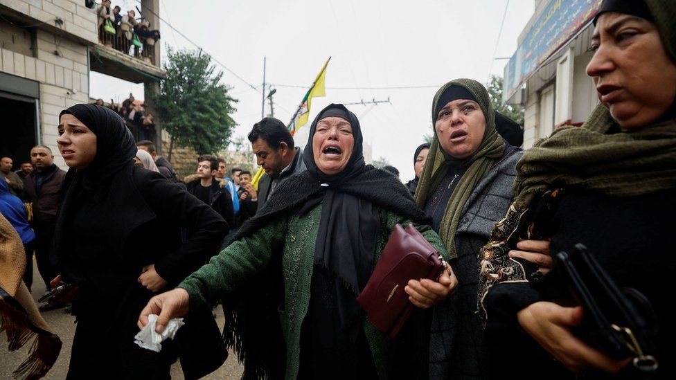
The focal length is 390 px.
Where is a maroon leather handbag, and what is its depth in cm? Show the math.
Pixel: (397, 277)
Edges: (375, 325), (420, 234)
Span in the image = sqrt((420 - 375)^2 + (325 - 234)^2) = 102 px
Actual span ≈ 27.0 cm
Distance from the camera = focal length * actual span / span in the image = 390 * 27.0 / 102 = 103.2 cm
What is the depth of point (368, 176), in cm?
135.0
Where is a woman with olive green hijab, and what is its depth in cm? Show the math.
Pixel: (463, 216)
Edges: (457, 378), (467, 79)
Span in the image = sqrt((467 - 457)^2 + (378 - 79)^2) = 299 px
Actual span ≈ 94.6 cm
Distance from the camera = focal length * actual span / span in the image = 390 * 94.6 / 299 = 123.4 cm
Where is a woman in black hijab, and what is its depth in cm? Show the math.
Pixel: (319, 265)
Edges: (286, 376), (358, 121)
Span in the image = sqrt((358 - 286)^2 + (376 - 121)^2) = 265 px
Actual span ≈ 83.9 cm
Distance from the camera = focal length * actual span / span in the image = 390 * 83.9 / 265 = 123.5 cm
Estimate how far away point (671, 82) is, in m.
0.701
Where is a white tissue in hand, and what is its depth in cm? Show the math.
Pixel: (153, 336)
Edges: (136, 343), (183, 321)
Span in the image = sqrt((183 - 136)^2 + (343 - 321)^2) = 52 px
Actual span ≈ 12.9 cm
Distance from the camera = focal length * actual span / span in the image = 390 * 12.9 / 52 = 96.8 cm
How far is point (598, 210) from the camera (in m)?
0.749
